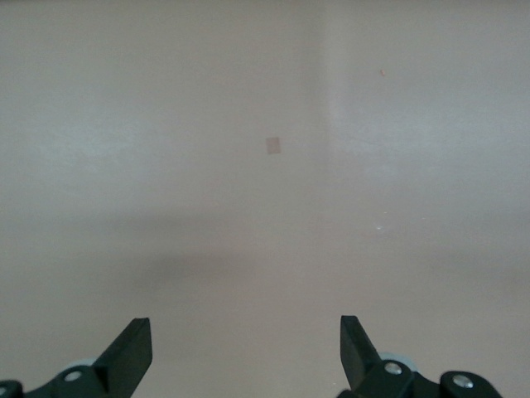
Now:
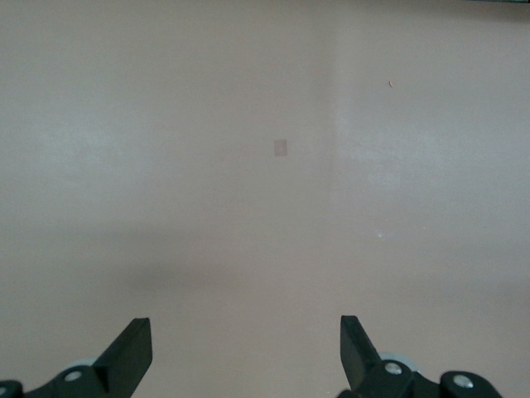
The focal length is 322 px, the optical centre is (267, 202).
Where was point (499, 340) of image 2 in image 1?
[505, 326]
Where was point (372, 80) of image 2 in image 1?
[363, 69]
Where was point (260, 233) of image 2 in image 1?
[258, 232]
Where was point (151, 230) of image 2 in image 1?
[151, 234]
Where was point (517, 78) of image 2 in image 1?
[517, 56]
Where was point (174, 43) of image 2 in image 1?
[160, 47]
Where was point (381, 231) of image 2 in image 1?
[379, 224]
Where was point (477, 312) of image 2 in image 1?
[481, 299]
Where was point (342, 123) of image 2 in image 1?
[334, 117]
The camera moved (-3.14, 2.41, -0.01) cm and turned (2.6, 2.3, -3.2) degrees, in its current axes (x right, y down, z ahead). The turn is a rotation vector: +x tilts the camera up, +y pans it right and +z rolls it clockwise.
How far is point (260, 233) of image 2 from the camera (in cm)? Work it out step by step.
Same point in image 1: (258, 232)
Lens distortion: small
Without the rotation = (258, 232) rotated by (-2.6, -2.3, 3.2) degrees = (243, 246)
Parallax in x = 243 - 260 = -17 px
Pixels from centre = 243 - 267 = -24 px
Depth = (focal length · move right - pixels from centre · move ahead) / parallax = (322 · (-3.14) - (-24) · (-0.01)) / (-17) = (-1011.08 - 0.24) / (-17) = -1011.32 / (-17) = 59.5 cm
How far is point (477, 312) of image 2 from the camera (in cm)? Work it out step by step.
Same point in image 1: (481, 299)
Lens distortion: small
Without the rotation = (481, 299) rotated by (-2.6, -2.3, 3.2) degrees = (460, 324)
Parallax in x = 460 - 477 = -17 px
Pixels from centre = 460 - 267 = 193 px
Depth = (focal length · move right - pixels from centre · move ahead) / parallax = (322 · (-3.14) - 193 · (-0.01)) / (-17) = (-1011.08 - (-1.93)) / (-17) = -1009.15 / (-17) = 59.4 cm
